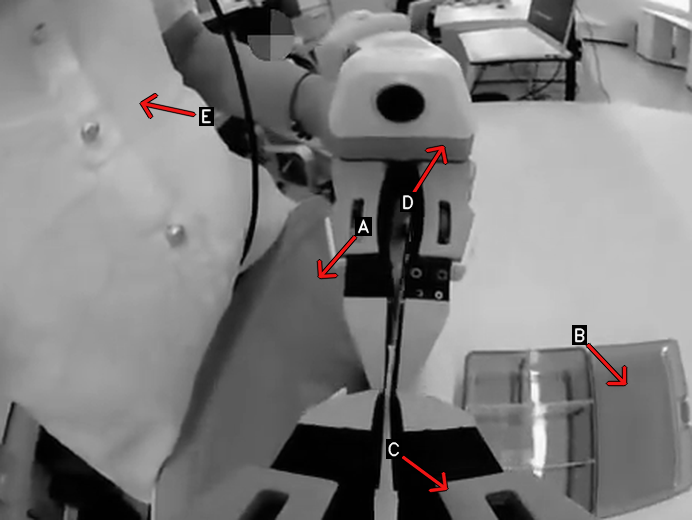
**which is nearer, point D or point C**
point C

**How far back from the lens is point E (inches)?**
6.6

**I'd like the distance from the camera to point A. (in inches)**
12.7

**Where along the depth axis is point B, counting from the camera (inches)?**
7.9

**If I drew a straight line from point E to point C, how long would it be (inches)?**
9.7

